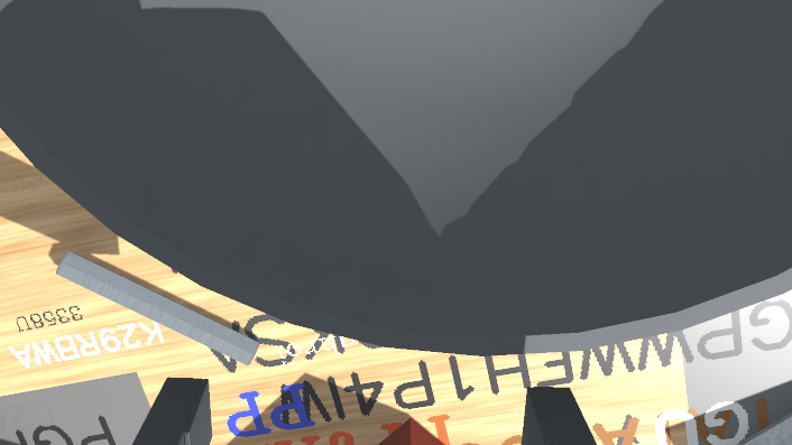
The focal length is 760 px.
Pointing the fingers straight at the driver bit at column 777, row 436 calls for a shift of 8.9cm right and 2.9cm down.
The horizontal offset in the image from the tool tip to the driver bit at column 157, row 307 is 4.5cm left.
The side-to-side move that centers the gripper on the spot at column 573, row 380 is 4.6cm right.
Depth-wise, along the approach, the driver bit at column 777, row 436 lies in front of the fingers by 3.3cm.
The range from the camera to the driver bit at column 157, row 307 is 16.3cm.
